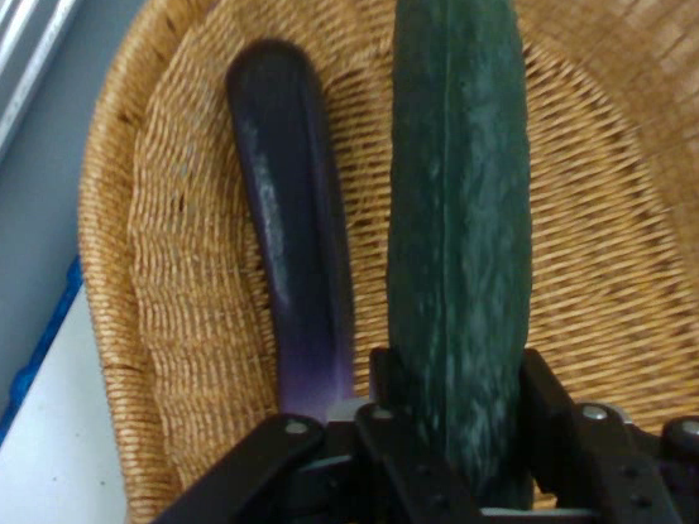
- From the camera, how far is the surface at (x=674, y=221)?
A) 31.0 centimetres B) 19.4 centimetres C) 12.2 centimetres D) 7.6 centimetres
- A
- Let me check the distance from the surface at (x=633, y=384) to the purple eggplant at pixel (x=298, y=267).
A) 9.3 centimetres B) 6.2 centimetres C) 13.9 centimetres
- C
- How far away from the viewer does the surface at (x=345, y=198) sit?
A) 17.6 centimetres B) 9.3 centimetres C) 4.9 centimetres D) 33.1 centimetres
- D
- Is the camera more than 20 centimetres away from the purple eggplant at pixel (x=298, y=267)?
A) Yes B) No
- A
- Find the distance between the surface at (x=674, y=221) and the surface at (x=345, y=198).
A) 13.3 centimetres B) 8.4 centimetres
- A
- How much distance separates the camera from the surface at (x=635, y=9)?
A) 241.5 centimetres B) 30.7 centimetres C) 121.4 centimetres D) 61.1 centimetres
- B
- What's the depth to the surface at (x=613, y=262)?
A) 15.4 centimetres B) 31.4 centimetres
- B
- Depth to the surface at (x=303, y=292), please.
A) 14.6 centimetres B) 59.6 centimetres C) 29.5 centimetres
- C
